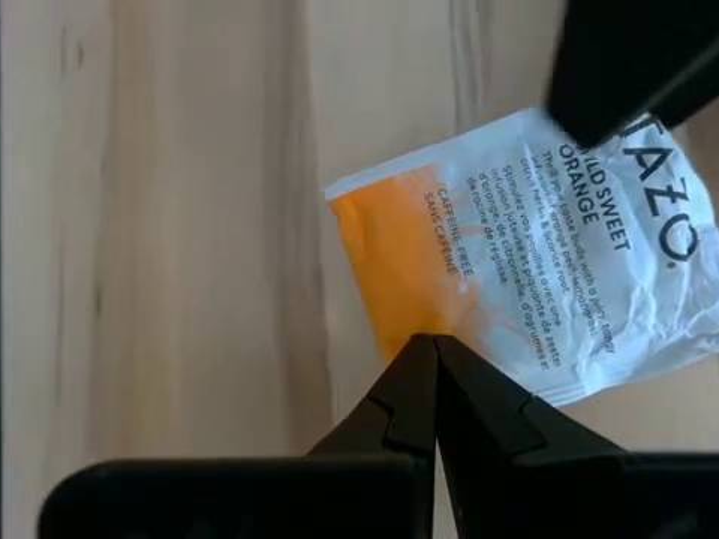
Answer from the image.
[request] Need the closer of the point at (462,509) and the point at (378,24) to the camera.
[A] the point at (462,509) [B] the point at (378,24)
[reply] A
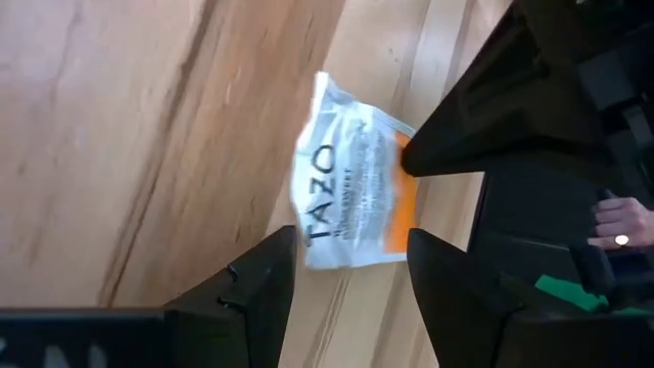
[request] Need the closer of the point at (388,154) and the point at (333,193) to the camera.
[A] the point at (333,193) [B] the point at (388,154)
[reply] A
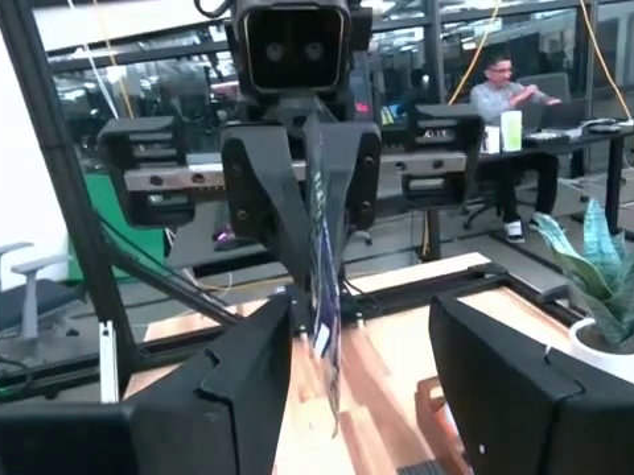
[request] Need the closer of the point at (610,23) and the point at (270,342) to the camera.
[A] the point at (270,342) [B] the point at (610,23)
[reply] A
